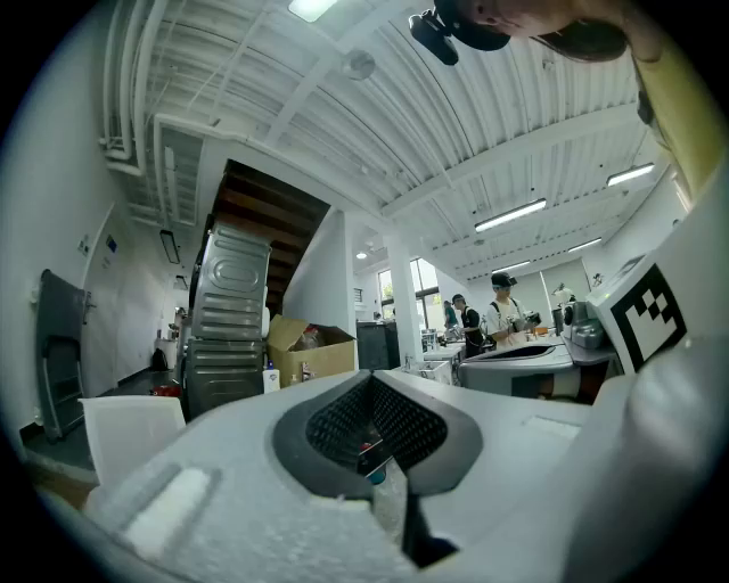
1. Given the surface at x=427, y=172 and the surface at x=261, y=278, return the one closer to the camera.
The surface at x=261, y=278.
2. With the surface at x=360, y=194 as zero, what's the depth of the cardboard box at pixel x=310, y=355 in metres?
-0.89 m.
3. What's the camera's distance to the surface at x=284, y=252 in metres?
2.24 m.
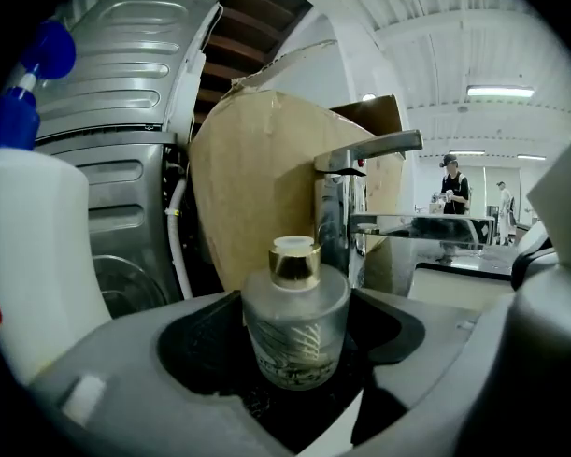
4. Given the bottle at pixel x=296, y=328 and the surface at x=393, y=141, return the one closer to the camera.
The bottle at pixel x=296, y=328.
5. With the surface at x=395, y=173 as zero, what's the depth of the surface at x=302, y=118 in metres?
-0.20 m.
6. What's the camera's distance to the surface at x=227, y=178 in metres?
0.14 m.
